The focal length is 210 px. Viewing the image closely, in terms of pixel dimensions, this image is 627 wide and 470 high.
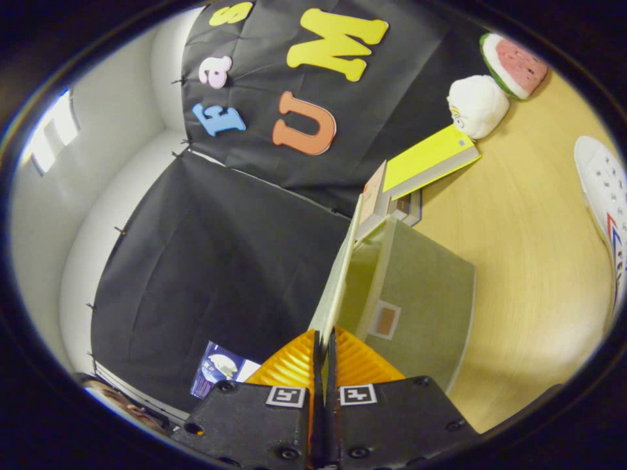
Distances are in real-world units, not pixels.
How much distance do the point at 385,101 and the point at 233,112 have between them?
0.77 meters

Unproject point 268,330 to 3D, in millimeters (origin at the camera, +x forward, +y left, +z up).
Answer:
(952, 238, -555)

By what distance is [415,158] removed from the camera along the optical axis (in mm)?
491

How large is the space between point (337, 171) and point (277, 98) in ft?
1.65

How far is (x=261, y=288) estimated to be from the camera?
1.02m

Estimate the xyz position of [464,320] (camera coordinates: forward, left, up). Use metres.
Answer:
(0.202, -0.198, -0.130)

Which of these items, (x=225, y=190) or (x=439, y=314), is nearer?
(x=439, y=314)

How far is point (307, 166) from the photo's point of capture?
3.373 ft

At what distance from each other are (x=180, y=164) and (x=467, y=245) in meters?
1.68

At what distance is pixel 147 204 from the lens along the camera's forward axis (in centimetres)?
109.9

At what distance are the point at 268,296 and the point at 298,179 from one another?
2.420ft

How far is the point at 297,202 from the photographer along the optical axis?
3.846ft

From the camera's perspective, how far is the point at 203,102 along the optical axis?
85.3 cm

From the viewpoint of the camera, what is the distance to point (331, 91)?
613 mm

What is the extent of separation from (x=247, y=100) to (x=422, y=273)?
1.08 meters

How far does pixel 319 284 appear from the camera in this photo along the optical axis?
1037mm

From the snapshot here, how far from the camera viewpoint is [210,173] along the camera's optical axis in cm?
121.5

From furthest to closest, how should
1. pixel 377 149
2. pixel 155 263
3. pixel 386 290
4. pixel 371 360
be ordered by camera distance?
1. pixel 155 263
2. pixel 377 149
3. pixel 386 290
4. pixel 371 360

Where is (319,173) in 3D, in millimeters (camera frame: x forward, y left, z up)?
(1045, -26, 361)

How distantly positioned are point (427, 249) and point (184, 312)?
3.904 ft

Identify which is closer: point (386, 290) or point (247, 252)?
point (386, 290)

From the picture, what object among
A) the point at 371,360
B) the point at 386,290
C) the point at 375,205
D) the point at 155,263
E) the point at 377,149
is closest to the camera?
the point at 371,360

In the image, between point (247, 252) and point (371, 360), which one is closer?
point (371, 360)
